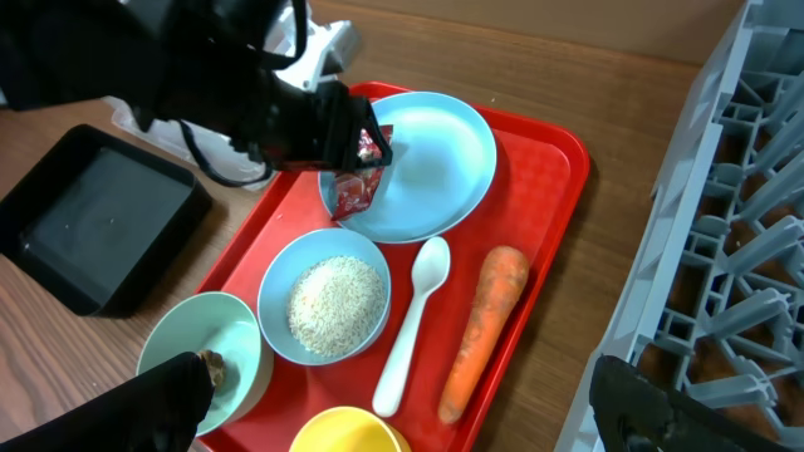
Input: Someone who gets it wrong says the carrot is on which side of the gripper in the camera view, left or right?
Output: Left
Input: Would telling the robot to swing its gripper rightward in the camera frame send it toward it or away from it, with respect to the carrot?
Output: Toward it
